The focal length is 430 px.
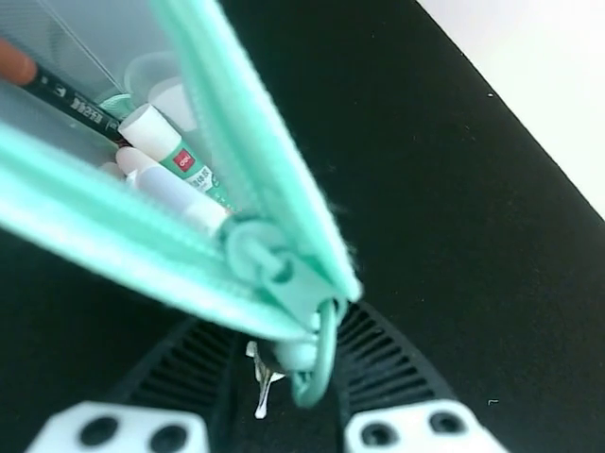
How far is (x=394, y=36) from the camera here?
0.356m

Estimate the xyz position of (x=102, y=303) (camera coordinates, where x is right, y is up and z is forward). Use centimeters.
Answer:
(-12.1, -4.4, 24.5)

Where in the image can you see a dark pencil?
(57, 90)

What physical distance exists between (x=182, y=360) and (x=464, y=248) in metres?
0.265

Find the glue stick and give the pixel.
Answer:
[175,152]

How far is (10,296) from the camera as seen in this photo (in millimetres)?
230

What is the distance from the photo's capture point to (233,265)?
90 millimetres

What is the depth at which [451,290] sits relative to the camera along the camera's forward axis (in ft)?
1.002

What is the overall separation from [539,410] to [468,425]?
0.899 feet

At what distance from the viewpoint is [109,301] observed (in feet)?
0.808

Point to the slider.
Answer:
(257, 258)

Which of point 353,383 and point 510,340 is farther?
point 510,340

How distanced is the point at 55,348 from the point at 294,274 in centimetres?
20.3

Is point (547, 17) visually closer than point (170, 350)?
No

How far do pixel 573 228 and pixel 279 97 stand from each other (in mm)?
265

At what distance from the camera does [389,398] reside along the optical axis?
3.39 inches

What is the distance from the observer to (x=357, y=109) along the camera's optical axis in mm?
325

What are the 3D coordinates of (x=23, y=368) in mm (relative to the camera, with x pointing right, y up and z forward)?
(-154, -75, 225)

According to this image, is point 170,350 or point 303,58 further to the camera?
point 303,58

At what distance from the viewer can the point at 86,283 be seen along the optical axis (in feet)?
0.805
